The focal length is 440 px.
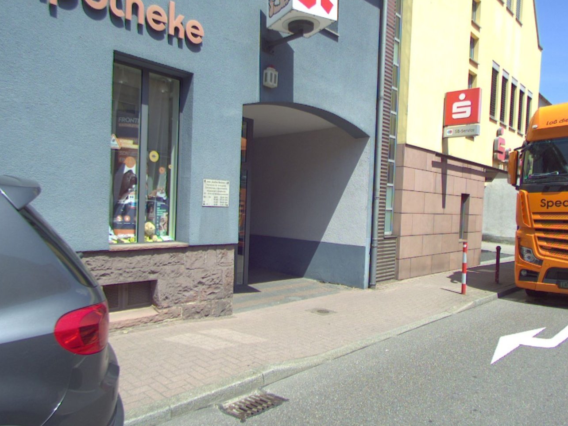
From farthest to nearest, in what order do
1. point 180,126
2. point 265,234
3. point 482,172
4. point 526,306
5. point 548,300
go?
point 482,172 → point 265,234 → point 548,300 → point 526,306 → point 180,126

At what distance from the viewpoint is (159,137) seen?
600 centimetres

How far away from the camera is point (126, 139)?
5.19 meters

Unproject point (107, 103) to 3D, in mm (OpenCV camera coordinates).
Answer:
(-1911, -1138, 4711)

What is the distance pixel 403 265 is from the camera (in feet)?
32.8

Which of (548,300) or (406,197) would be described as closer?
(548,300)

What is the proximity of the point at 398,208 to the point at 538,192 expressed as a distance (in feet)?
8.83

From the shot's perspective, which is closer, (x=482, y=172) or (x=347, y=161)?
(x=347, y=161)

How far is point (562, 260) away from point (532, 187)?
1426mm

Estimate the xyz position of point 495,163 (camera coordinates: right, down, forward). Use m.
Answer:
(6.69, -1.53, 14.24)

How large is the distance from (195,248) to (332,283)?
409 cm

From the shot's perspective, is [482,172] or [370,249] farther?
[482,172]

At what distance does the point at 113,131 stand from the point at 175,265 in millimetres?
1777

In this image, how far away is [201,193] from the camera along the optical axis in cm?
573

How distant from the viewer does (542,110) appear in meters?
8.85

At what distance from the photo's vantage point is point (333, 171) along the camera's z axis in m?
9.31

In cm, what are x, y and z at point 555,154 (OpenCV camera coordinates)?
(606, -125, 1008)

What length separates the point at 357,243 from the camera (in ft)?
29.1

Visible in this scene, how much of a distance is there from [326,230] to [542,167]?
490 centimetres

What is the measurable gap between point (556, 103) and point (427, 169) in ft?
9.50

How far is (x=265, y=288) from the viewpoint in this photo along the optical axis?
320 inches

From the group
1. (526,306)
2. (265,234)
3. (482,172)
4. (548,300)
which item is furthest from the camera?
(482,172)

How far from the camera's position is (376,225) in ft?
28.8
